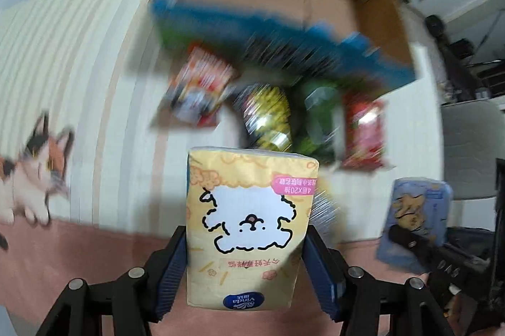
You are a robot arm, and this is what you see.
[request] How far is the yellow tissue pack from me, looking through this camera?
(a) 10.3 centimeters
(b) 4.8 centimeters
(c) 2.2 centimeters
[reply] (a)
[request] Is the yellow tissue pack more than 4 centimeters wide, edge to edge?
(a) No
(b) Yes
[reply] (b)
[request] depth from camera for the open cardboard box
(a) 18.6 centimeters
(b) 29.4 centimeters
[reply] (b)
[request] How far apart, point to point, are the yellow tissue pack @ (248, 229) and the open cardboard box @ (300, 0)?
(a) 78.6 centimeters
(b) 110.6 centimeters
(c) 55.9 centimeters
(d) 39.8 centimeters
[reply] (d)
